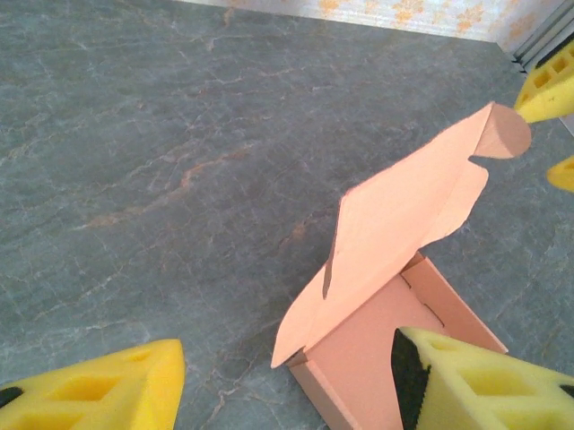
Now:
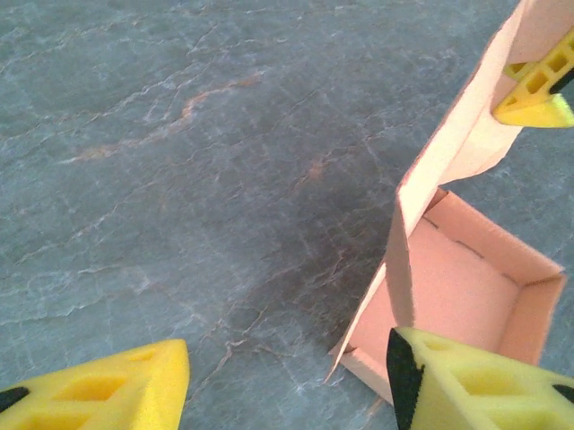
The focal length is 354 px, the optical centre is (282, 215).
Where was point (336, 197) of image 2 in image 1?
[317, 255]
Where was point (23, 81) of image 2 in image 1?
[44, 159]
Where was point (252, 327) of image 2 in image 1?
[243, 376]
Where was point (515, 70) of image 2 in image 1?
hidden
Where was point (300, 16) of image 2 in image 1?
[282, 96]
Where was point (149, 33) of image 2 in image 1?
[153, 114]
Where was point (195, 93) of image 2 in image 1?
[192, 165]
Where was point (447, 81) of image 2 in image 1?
[411, 149]
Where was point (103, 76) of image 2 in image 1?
[112, 152]
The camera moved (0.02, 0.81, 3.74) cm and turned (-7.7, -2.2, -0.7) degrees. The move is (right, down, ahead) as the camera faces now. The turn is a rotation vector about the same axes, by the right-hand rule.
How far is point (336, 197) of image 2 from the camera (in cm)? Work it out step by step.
Same point in image 1: (317, 255)
Lens distortion: small
Without the rotation = (317, 255) rotated by (7.7, 2.2, 0.7) degrees = (330, 208)
Shift in y = 208 - 197 = 11 px
Pixels from centre = 208 - 215 = -7 px
Depth = (focal length · move down - pixels from centre · move ahead) / shift = (354 · 0.81 - (-7) · 3.74) / 11 = (286.74 - (-26.18)) / 11 = 312.92 / 11 = 28.4 cm
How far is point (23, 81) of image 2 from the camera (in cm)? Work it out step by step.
Same point in image 1: (44, 159)
Lens distortion: small
Without the rotation = (44, 159) rotated by (7.7, 2.2, 0.7) degrees = (57, 108)
Shift in x = 57 - 23 = 34 px
Pixels from centre = 57 - 282 = -225 px
Depth = (focal length · move right - pixels from centre · move ahead) / shift = (354 · 0.02 - (-225) · 3.74) / 34 = (7.08 - (-841.5)) / 34 = 848.58 / 34 = 25.0 cm
